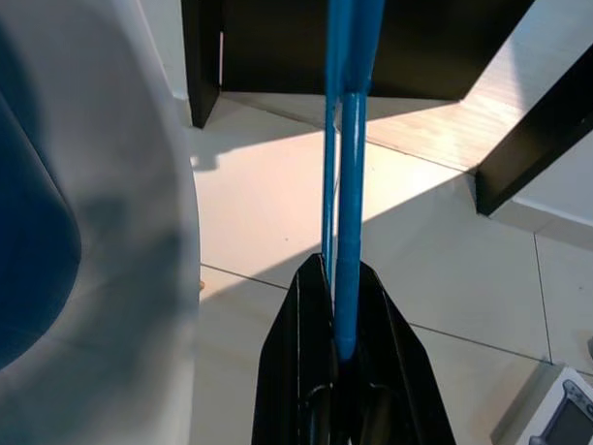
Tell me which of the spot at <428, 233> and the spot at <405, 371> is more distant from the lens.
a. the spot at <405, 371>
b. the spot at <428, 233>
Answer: b. the spot at <428, 233>
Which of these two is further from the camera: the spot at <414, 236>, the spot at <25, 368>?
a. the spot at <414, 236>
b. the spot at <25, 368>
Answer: a. the spot at <414, 236>
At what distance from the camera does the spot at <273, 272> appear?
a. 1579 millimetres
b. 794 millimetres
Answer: b. 794 millimetres
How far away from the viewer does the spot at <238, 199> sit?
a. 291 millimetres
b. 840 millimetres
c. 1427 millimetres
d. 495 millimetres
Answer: b. 840 millimetres
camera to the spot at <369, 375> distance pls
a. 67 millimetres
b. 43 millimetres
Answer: a. 67 millimetres
